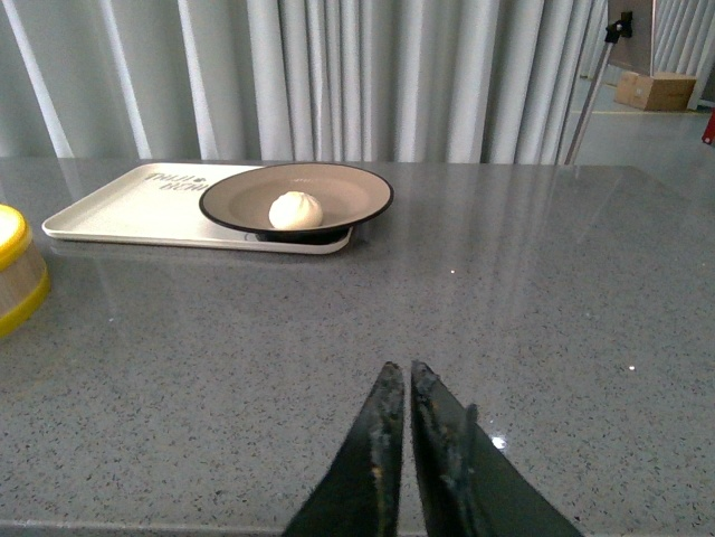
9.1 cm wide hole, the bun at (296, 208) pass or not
yes
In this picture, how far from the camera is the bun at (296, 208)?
46.6 cm
